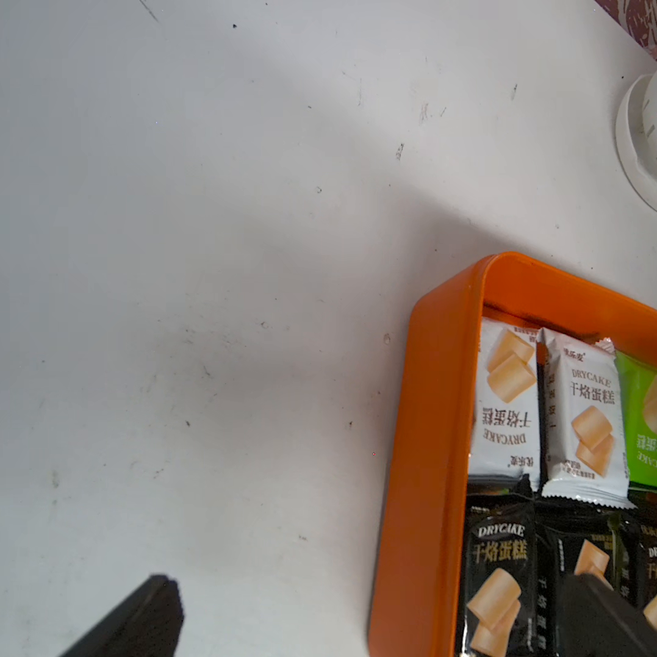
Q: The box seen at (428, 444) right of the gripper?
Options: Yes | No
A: Yes
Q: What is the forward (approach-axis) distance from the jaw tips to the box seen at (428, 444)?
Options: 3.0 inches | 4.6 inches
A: 3.0 inches
